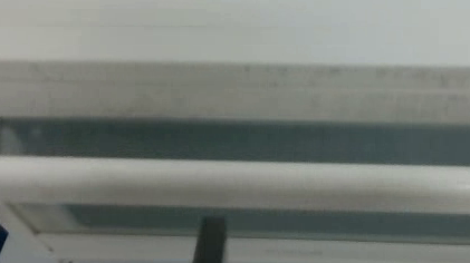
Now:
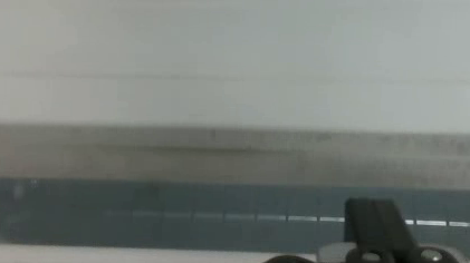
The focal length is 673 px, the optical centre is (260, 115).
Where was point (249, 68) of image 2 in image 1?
[275, 17]
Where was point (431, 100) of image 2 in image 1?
[423, 40]
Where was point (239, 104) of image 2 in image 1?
[268, 44]
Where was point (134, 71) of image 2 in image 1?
[181, 20]
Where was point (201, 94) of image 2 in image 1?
[237, 37]
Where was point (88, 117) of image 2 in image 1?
[146, 55]
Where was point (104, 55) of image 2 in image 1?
[156, 8]
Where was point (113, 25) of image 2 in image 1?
out of view
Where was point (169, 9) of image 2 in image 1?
out of view
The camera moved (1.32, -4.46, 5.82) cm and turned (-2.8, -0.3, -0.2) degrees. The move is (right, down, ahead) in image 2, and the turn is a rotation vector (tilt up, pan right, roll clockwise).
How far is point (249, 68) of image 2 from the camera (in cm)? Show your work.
Same point in image 1: (275, 17)
Lens distortion: small
Corrected for the turn = (275, 17) rotated by (2.8, 0.3, 0.2) degrees = (279, -17)
Disparity in y = -17 - 68 = -85 px
Pixels from centre = -17 - 115 = -132 px
Depth = (focal length × move down - pixels from centre × move ahead) / disparity = (673 × (-4.46) - (-132) × 5.82) / (-85) = (-3001.58 - (-768.24)) / (-85) = -2233.34 / (-85) = 26.3 cm
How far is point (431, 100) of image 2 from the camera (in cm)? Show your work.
Same point in image 1: (423, 40)
Lens distortion: small
Corrected for the turn = (423, 40) rotated by (2.8, 0.3, 0.2) degrees = (428, 7)
Disparity in y = 7 - 100 = -93 px
Pixels from centre = 7 - 115 = -108 px
Depth = (focal length × move down - pixels from centre × move ahead) / disparity = (673 × (-4.46) - (-108) × 5.82) / (-93) = (-3001.58 - (-628.56)) / (-93) = -2373.02 / (-93) = 25.5 cm
